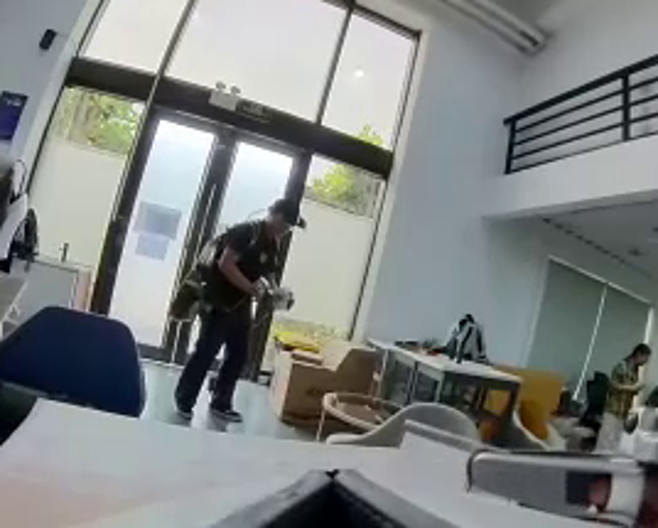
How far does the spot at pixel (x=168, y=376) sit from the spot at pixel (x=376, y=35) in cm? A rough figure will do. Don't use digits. four hundred forty-eight centimetres
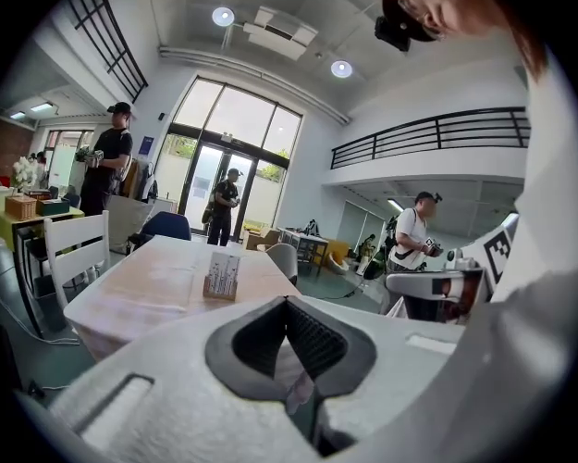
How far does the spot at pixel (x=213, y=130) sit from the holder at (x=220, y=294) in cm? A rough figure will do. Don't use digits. four hundred thirty-four centimetres
